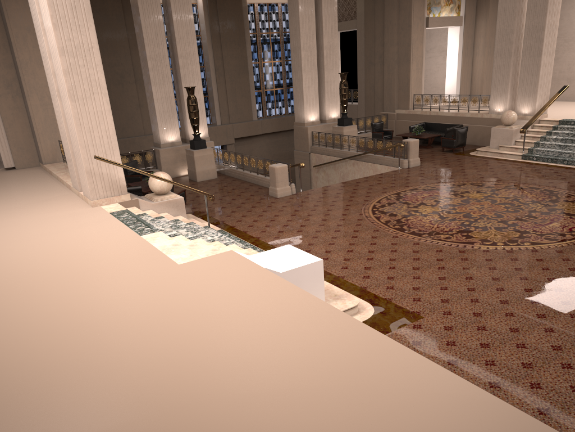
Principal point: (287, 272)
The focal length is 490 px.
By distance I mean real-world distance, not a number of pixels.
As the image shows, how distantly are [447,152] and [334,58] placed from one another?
575cm

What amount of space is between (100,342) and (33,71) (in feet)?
37.9

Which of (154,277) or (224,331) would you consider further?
(154,277)

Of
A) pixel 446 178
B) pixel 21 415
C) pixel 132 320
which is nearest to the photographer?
pixel 21 415

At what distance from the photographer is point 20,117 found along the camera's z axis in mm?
13876

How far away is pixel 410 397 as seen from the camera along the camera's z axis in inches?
139

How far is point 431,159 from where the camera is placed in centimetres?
1632

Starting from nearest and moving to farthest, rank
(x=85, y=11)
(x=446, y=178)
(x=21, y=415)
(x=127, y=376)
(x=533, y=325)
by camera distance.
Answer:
(x=21, y=415) → (x=127, y=376) → (x=533, y=325) → (x=85, y=11) → (x=446, y=178)

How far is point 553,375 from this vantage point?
5241 mm

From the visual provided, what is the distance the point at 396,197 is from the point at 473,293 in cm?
563

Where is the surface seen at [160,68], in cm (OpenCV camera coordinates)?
(-400, -640, 1555)

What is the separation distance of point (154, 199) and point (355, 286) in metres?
4.91

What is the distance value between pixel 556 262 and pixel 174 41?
519 inches

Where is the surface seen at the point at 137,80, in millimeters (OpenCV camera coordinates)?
(-6560, -8403, 21607)

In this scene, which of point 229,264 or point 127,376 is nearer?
point 127,376

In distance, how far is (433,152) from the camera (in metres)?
17.5

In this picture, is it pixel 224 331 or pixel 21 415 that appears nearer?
pixel 21 415

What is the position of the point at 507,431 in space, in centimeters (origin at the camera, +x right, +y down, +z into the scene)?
(141, 101, 316)

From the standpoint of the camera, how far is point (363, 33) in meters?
21.9

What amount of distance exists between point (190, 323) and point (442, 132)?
655 inches

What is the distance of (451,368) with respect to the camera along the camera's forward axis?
5.49 m

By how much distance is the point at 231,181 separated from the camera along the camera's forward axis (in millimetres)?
15252

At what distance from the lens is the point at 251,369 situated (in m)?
4.02
